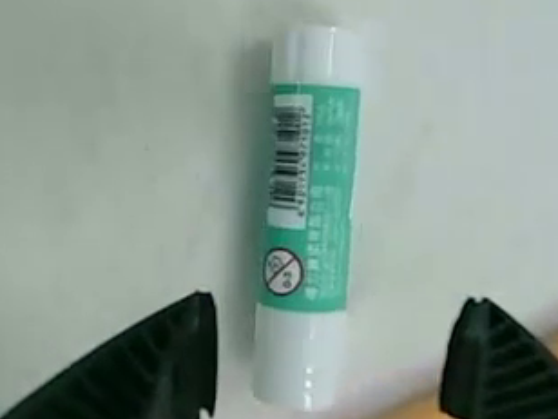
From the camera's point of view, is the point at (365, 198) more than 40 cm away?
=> no
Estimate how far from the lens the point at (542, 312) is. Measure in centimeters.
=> around 19.9 cm
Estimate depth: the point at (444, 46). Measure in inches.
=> around 7.5 in
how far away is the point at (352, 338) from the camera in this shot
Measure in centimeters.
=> around 19.8 cm
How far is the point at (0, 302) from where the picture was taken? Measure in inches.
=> around 7.6 in
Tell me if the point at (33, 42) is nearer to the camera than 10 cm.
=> no
